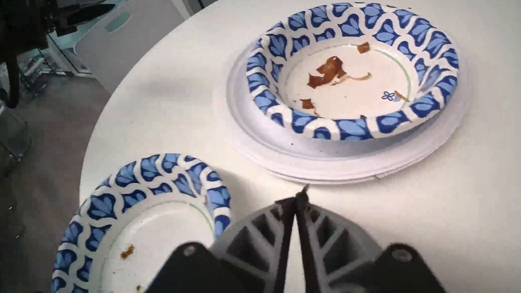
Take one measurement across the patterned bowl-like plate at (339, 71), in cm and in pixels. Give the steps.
Physical size ≈ 17.0 cm
Edge pixels: (246, 71), (458, 71)
Size in pixels = 458 - 246 = 212 px
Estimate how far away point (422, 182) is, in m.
0.182
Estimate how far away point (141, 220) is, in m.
0.222
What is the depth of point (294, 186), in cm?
20.9
